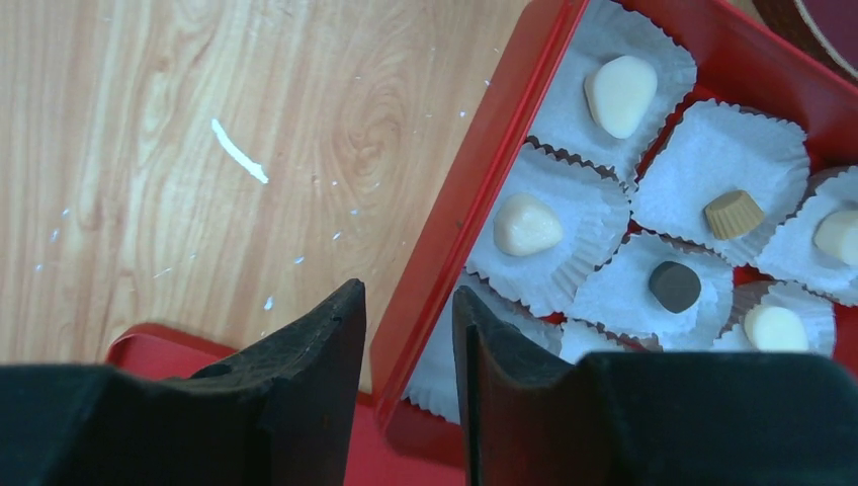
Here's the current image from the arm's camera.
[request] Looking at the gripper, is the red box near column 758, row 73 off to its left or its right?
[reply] right
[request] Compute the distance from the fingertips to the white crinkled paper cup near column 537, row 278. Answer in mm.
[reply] about 79 millimeters
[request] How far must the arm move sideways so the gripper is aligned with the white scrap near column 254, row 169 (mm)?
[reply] left 70 millimeters
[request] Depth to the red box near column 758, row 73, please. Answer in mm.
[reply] about 177 millimeters
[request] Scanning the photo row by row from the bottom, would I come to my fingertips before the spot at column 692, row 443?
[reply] no
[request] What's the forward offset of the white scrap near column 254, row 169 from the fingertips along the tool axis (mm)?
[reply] about 66 millimeters
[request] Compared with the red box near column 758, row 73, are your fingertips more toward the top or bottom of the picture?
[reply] bottom
